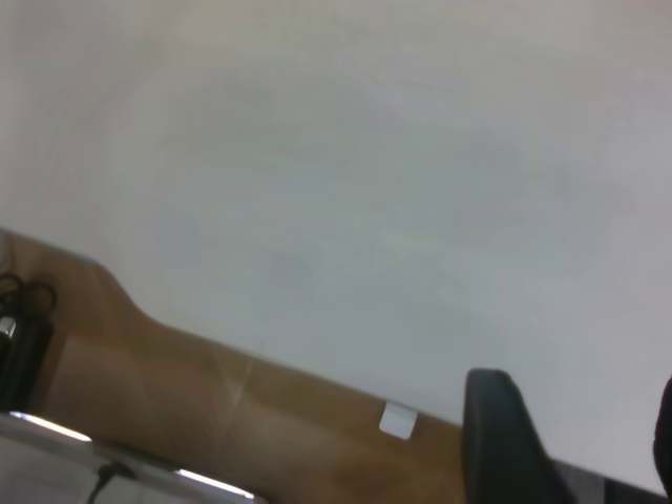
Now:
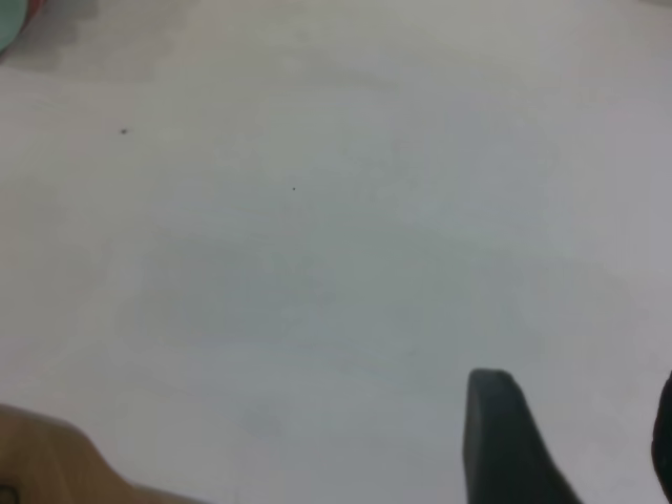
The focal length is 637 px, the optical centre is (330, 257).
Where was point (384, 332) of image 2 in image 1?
[425, 188]
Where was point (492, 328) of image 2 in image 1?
[543, 190]
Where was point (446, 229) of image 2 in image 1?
[507, 73]
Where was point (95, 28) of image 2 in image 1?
out of view
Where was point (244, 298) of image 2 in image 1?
[275, 140]
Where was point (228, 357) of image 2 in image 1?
[257, 204]
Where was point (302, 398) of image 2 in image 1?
[333, 252]
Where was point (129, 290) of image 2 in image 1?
[153, 122]
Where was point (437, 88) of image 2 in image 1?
out of view
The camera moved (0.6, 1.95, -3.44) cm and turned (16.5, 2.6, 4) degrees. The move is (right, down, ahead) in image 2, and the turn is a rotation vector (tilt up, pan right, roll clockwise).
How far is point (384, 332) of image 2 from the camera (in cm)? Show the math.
Match in image 1: (425, 188)
Lens distortion: small
Corrected for the turn = (425, 188) rotated by (-16.5, -2.6, -4) degrees = (398, 367)
Shift in y = 367 - 332 = 35 px
Pixels from centre = 367 - 257 = 110 px
Depth = (focal length * move down - pixels from centre * move ahead) / shift = (637 * 1.95 - 110 * (-3.44)) / 35 = (1242.15 - (-378.4)) / 35 = 1620.55 / 35 = 46.3 cm
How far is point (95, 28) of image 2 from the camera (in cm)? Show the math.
Match in image 1: out of view, so can't triangulate
Estimated depth: about 59.7 cm
